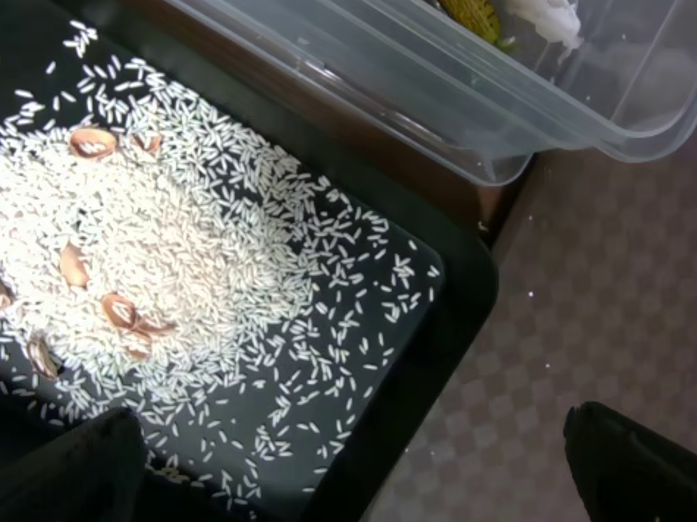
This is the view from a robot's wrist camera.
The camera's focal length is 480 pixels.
How far is point (x=132, y=135) from me, looking through this camera? I need it in millimeters. A rough figure will do. Say it as you would aloud.
Answer: two hundred eighteen millimetres
What is the direct line distance between point (x=625, y=41) and point (x=427, y=285)? I need it in millimeters. A rough figure will do. Say it as you would aloud.
Answer: one hundred forty-one millimetres
What depth does the camera see point (x=216, y=362) at? I need it in millimeters. A rough figure will do. Say it as you would aloud.
Answer: two hundred thirty-one millimetres
Straight-line distance, point (x=132, y=135) to point (x=414, y=222)? I need it in millimeters. A rough figure will do. Say it as you would aloud.
Answer: one hundred thirty-seven millimetres
